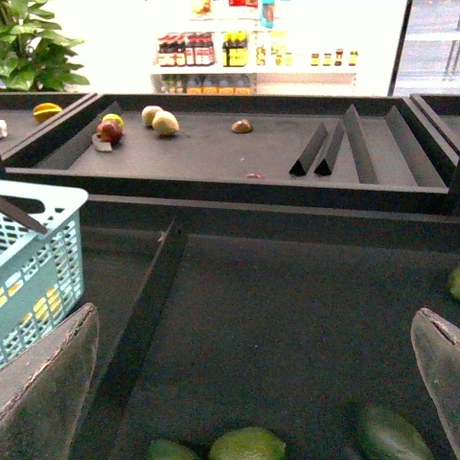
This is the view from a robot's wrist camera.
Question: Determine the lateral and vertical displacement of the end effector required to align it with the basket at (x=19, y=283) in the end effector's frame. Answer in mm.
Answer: left: 258 mm, down: 214 mm

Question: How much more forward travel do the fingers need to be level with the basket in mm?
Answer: about 295 mm

